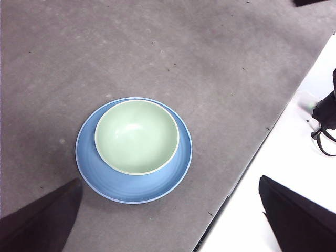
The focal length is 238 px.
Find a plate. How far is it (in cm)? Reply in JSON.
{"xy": [132, 185], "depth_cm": 39.7}
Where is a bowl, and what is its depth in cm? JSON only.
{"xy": [137, 136], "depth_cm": 44.5}
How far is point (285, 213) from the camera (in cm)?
9.6
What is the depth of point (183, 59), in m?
0.560
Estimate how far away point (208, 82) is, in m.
0.537
